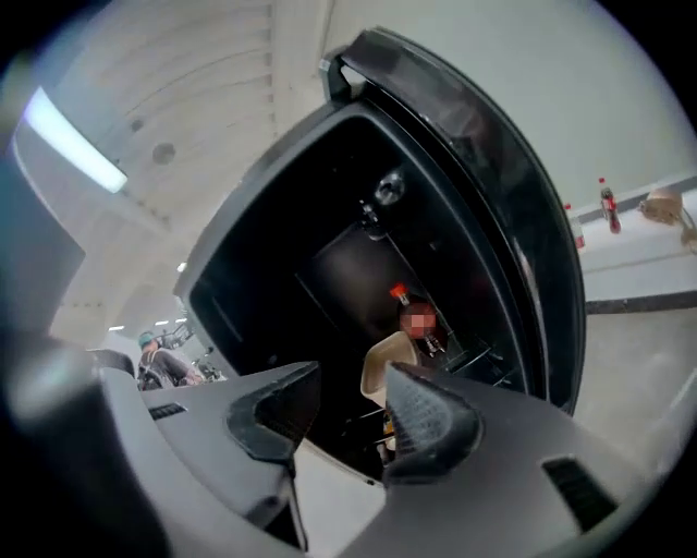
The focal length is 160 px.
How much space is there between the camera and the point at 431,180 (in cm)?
12.2

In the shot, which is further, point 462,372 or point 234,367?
point 462,372

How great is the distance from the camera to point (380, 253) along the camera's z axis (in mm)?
459

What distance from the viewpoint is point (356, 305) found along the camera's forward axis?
500 millimetres

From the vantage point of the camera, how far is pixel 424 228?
0.678ft

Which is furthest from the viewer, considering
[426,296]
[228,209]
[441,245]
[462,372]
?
[426,296]

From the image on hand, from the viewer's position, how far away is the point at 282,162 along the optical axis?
138 millimetres

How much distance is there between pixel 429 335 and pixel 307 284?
37.9 centimetres

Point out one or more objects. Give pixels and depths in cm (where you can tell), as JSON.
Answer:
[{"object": "smooth beige container", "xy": [383, 365]}, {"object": "fridge", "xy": [328, 219]}, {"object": "curved glossy door", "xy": [490, 165]}, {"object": "small red cap", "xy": [400, 293], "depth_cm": 29.7}]

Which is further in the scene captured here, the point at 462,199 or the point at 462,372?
the point at 462,372

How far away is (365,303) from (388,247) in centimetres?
17.7

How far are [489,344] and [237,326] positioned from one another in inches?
17.28

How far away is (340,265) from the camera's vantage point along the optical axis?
1.603 ft

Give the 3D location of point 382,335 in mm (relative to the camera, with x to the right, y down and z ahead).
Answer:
(99, 176, 498)

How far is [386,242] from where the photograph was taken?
45.0 cm

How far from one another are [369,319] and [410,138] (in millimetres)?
457

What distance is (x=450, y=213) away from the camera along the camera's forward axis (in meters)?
0.13

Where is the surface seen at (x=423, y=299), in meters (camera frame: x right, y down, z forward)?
(0.140, 0.039, 0.305)
